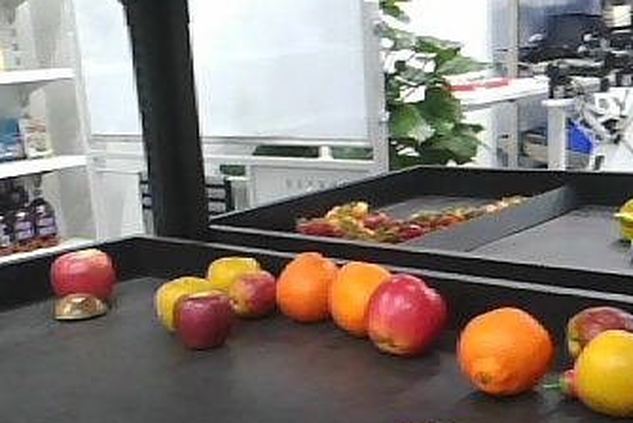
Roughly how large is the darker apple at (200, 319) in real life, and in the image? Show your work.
Real size ≈ 7.5 cm
Endpoints: (175, 319), (234, 319)
Size in pixels = 234 - 175 = 59 px
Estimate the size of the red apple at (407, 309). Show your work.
Real size ≈ 9.2 cm
Endpoints: (385, 350), (423, 282)
Size in pixels = √((423 - 385)² + (350 - 282)²) = 78 px
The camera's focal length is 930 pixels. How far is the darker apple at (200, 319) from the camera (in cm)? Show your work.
Distance from the camera = focal length · real size / size in pixels = 930 · 7.5 / 59 = 118.2 cm
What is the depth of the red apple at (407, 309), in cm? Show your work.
Distance from the camera = focal length · real size / size in pixels = 930 · 9.2 / 78 = 109.7 cm
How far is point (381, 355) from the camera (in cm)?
113.6
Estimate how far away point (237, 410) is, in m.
0.993
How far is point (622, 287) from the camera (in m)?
1.153
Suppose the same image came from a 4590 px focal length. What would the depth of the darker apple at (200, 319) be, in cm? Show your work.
Distance from the camera = focal length · real size / size in pixels = 4590 · 7.5 / 59 = 583.5 cm
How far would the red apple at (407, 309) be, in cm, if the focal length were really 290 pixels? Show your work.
Distance from the camera = focal length · real size / size in pixels = 290 · 9.2 / 78 = 34.2 cm
